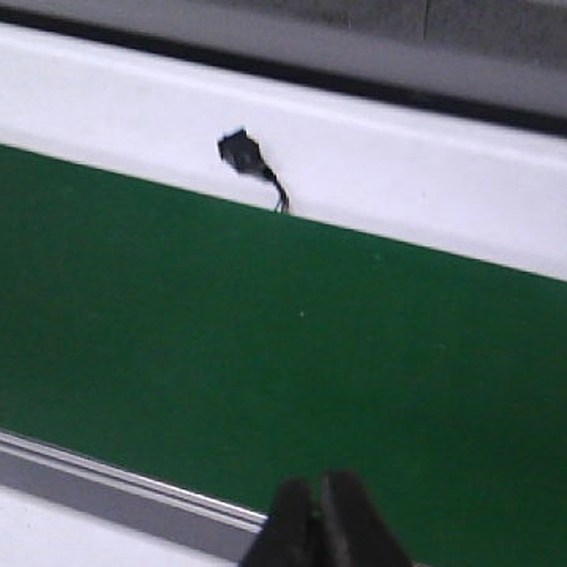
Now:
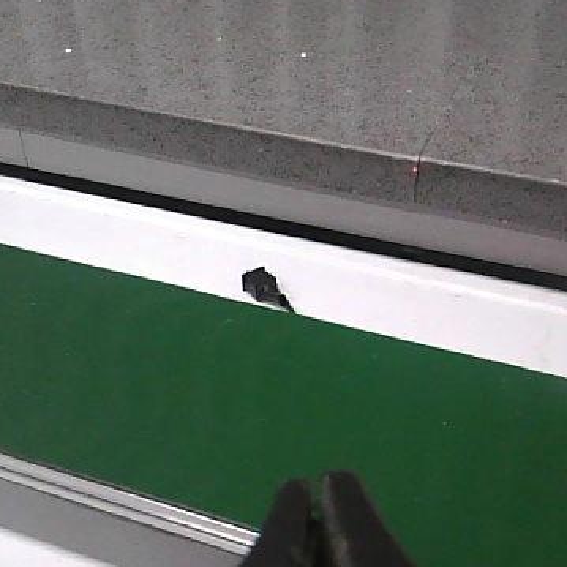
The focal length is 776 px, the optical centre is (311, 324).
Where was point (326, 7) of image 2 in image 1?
out of view
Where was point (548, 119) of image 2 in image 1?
out of view
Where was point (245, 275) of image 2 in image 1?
[222, 142]
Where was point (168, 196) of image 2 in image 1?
[123, 30]
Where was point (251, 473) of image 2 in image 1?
[229, 432]
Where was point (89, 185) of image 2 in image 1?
[29, 18]
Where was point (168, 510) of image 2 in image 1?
[133, 482]
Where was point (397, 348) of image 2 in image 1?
[401, 255]
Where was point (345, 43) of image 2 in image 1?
out of view
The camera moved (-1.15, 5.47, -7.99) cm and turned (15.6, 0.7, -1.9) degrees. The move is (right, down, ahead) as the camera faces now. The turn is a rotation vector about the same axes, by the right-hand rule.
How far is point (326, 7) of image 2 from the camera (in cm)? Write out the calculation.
Match in image 1: out of view, so can't triangulate
Estimated depth: about 78.1 cm
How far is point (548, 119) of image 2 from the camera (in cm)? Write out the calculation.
Match in image 1: out of view, so can't triangulate
Estimated depth: about 60.4 cm
